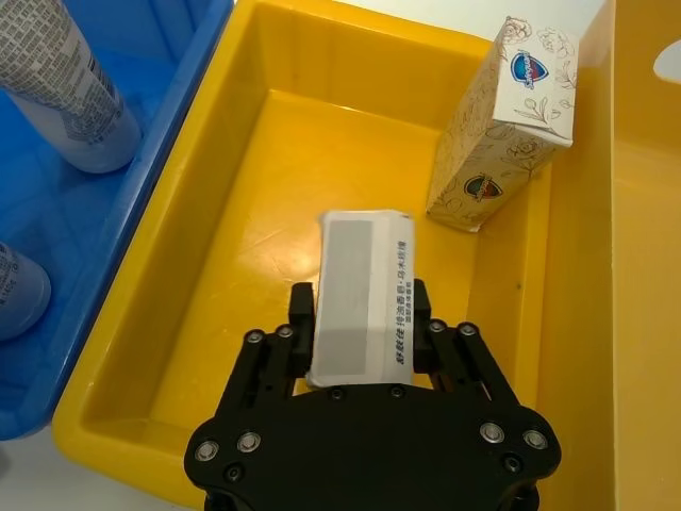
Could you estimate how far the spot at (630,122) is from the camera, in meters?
Close to 0.274 m.

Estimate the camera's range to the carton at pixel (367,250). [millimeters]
It's 156 mm away.

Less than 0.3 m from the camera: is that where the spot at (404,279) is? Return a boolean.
True

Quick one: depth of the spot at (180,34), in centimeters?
25.3 cm, roughly.

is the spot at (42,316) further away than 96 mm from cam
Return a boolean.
True

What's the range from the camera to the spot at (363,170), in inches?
The camera is 10.5 in from the spot at (363,170).

